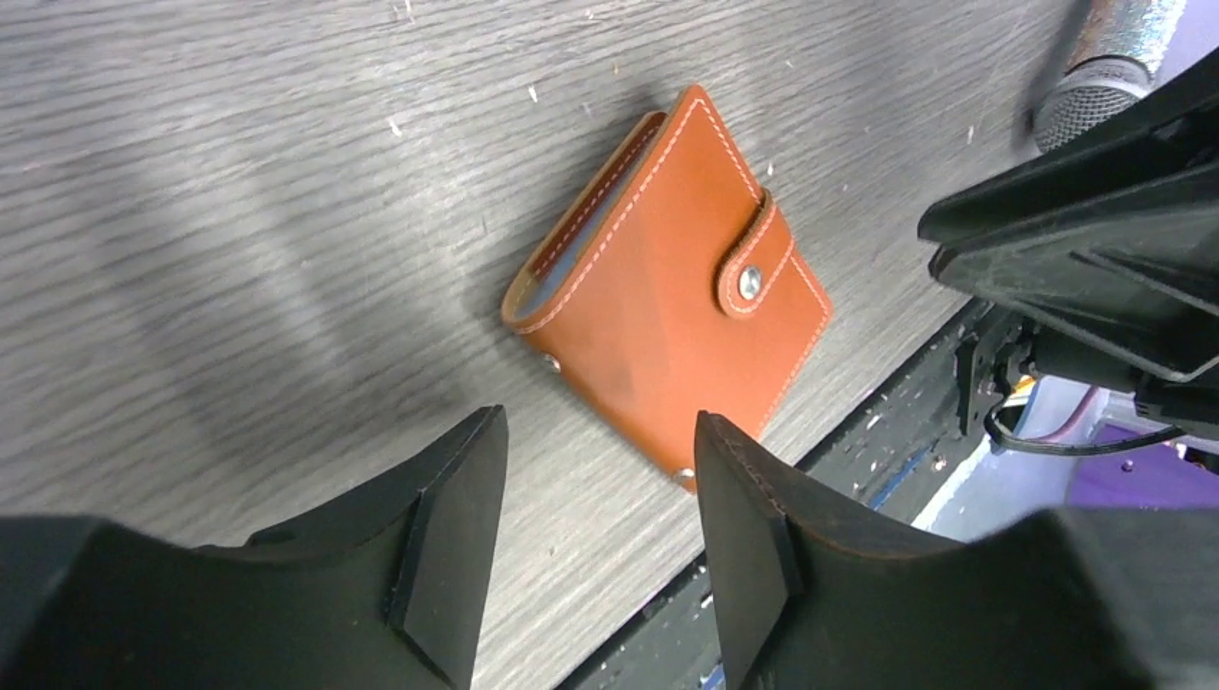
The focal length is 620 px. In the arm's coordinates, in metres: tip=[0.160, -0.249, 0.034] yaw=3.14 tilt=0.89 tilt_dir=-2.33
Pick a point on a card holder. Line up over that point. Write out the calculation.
Card holder: pixel (669, 288)
Spot straight below the gripper: (538, 396)
Offset right in the image ≈ 0.030 m
Offset up in the image ≈ 0.028 m
Image right, in the arm's axes = (cos(yaw), sin(yaw)) = (cos(3.14), sin(3.14)) = (-1.000, 0.002)
Image up, in the arm's axes = (-sin(yaw), cos(yaw)) = (-0.002, -1.000)
Move = offset right × image right + offset up × image up = 0.030 × (-1.000, 0.002) + 0.028 × (-0.002, -1.000) = (-0.030, -0.028) m
Goal = tip + move = (0.160, -0.249) + (-0.030, -0.028) = (0.130, -0.277) m
Distance to move = √((-0.030)² + (-0.028)²) = 0.041 m
Lined up already (within 0.02 m)? 0.041 ≥ 0.02, so no
